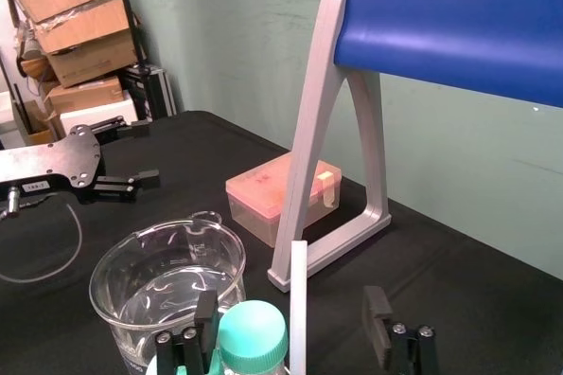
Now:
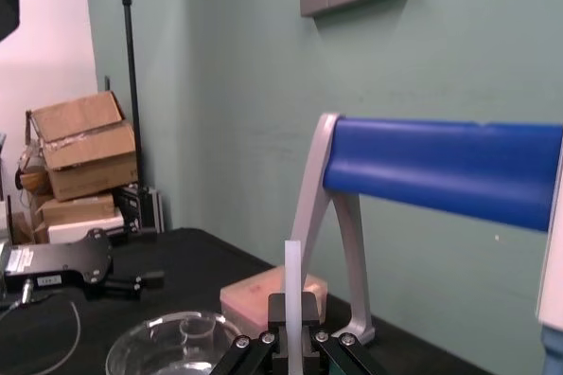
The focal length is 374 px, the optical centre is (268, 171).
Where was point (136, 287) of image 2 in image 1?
[129, 189]
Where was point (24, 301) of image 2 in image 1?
[11, 210]
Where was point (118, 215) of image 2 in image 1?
[127, 98]
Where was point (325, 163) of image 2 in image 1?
[336, 32]
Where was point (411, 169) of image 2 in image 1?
[451, 37]
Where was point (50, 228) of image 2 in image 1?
[62, 116]
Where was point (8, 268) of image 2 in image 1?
out of view
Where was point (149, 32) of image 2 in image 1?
out of view
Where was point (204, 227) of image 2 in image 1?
[213, 108]
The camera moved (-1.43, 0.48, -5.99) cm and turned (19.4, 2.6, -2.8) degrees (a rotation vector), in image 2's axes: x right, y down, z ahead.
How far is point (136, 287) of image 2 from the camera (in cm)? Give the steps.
Match in image 1: (129, 189)
Lens distortion: small
Corrected for the turn = (129, 189) rotated by (-19.4, -2.6, 2.8) degrees = (94, 317)
Parallax in x = 94 - 136 = -42 px
Pixels from centre = 94 - 268 = -174 px
Depth = (focal length * move right - pixels from centre * move ahead) / parallax = (374 * (-1.43) - (-174) * (-5.99)) / (-42) = (-534.82 - 1042.26) / (-42) = -1577.08 / (-42) = 37.5 cm
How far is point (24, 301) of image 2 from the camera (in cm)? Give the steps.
Match in image 1: (11, 210)
Lens distortion: small
Corrected for the turn = (11, 210) rotated by (-19.4, -2.6, 2.8) degrees = (-47, 337)
Parallax in x = -47 - 24 = -71 px
Pixels from centre = -47 - 268 = -315 px
Depth = (focal length * move right - pixels from centre * move ahead) / parallax = (374 * (-1.43) - (-315) * (-5.99)) / (-71) = (-534.82 - 1886.85) / (-71) = -2421.67 / (-71) = 34.1 cm
